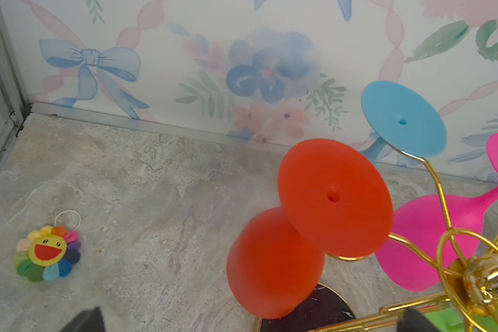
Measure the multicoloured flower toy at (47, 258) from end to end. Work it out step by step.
Actual size ≈ 6.5 cm
Opposite edges: (47, 226), (47, 280)
Apparent size = 280 − 226 = 54 px
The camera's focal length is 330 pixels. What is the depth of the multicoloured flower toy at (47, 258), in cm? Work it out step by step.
Depth = focal length × actual size ÷ apparent size = 330 × 6.5 ÷ 54 = 39.7 cm
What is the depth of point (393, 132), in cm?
25.6
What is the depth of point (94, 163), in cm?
50.6
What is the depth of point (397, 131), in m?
0.26
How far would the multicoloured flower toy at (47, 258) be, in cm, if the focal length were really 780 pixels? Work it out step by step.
Depth = focal length × actual size ÷ apparent size = 780 × 6.5 ÷ 54 = 93.9 cm
